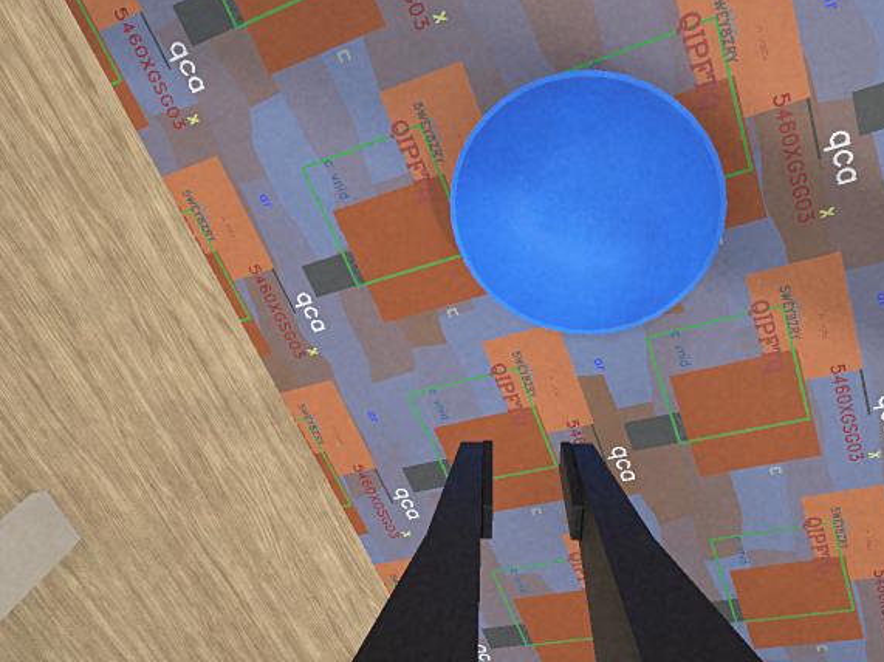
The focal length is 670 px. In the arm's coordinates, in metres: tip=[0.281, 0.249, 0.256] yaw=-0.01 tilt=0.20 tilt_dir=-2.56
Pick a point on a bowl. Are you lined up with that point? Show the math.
Bowl: at (587, 201)
Where the gripper would land: (582, 175)
Offset right in the picture ≈ 0.004 m
Offset up in the picture ≈ -0.017 m
Picture right, in the arm's axes = (cos(yaw), sin(yaw)) = (cos(-0.01), sin(-0.01)) = (1.000, -0.010)
Picture up, in the arm's axes = (-sin(yaw), cos(yaw)) = (0.010, 1.000)
Move = offset right · picture right + offset up · picture up = 0.004 · (1.000, -0.010) + (-0.017) · (0.010, 1.000) = (0.004, -0.017) m
New position = tip + move = (0.281, 0.249) + (0.004, -0.017) = (0.285, 0.232) m
Distance to move = √(0.004² + (-0.017)²) = 0.017 m
Lined up (within 0.02 m)? 0.017 < 0.02, so yes
